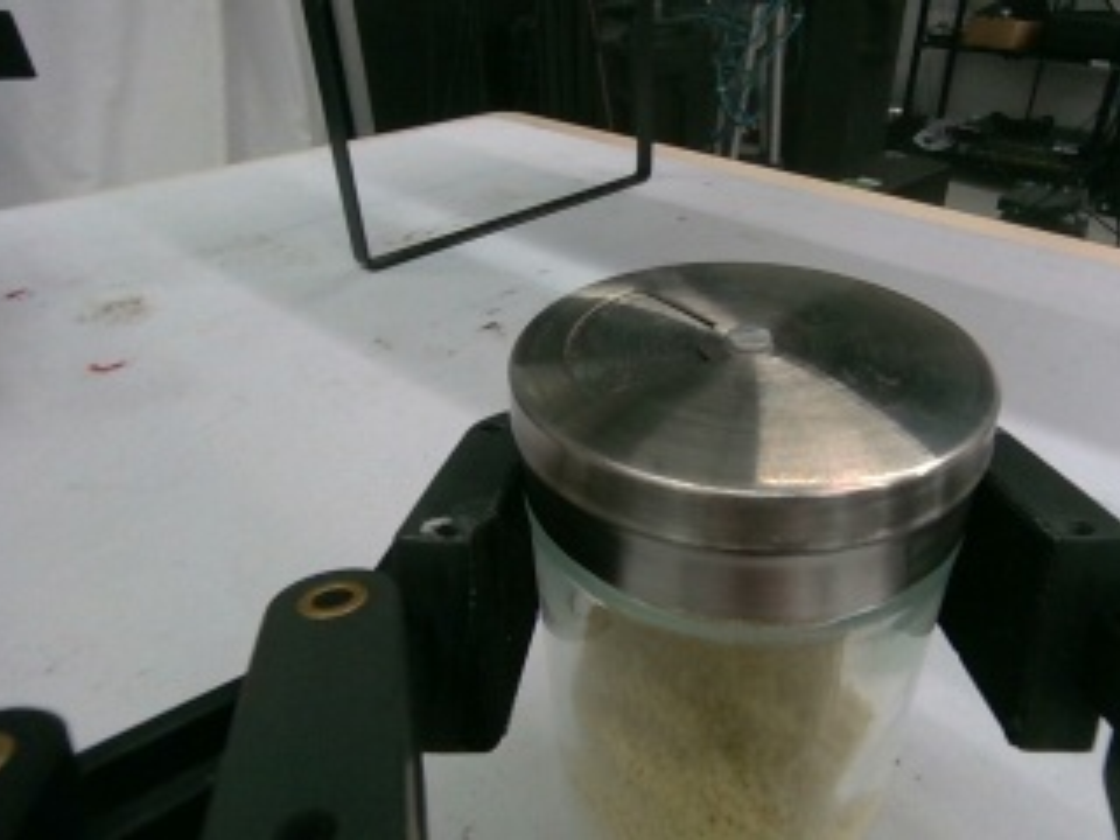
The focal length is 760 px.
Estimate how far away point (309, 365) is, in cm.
27.5
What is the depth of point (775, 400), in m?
0.075
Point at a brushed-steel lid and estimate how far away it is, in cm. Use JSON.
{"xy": [757, 404], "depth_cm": 7.5}
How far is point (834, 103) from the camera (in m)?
2.253
